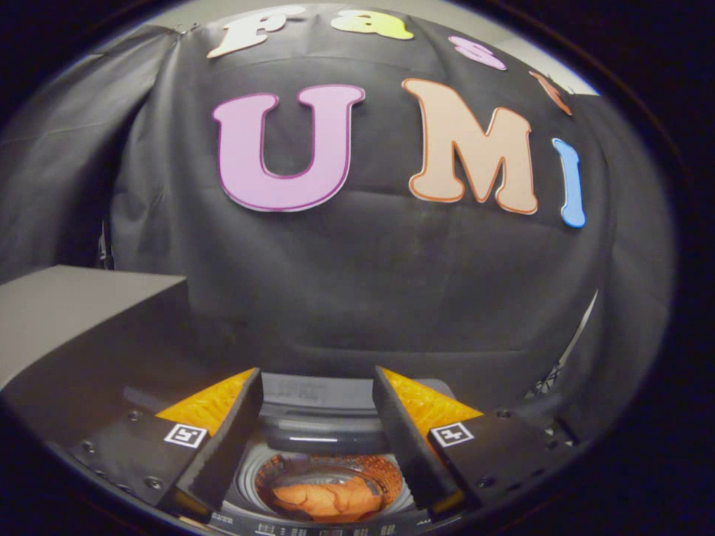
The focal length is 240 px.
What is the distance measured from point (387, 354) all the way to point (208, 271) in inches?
17.79

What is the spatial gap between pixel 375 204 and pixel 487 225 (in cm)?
22.7

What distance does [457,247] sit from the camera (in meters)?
0.442

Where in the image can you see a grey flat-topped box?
(65, 313)

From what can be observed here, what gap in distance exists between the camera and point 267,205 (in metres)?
0.424

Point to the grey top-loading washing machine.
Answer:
(319, 435)

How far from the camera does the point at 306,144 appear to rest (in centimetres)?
38.1

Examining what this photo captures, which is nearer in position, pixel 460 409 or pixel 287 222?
pixel 460 409

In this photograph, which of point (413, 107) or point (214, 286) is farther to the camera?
point (214, 286)

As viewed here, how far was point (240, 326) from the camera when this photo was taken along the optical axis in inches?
19.78

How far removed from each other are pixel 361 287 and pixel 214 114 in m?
0.527

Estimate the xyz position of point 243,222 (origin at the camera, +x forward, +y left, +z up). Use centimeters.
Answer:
(44.0, 22.2, 10.7)

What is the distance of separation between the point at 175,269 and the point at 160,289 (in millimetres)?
342

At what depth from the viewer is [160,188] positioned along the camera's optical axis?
388mm

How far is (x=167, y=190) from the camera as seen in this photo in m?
0.397

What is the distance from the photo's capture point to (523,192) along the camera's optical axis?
402 mm

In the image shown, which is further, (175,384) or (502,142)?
(502,142)

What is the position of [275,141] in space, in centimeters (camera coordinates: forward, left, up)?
(38.1, 14.2, 27.6)

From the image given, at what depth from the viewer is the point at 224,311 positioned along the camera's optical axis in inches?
19.43
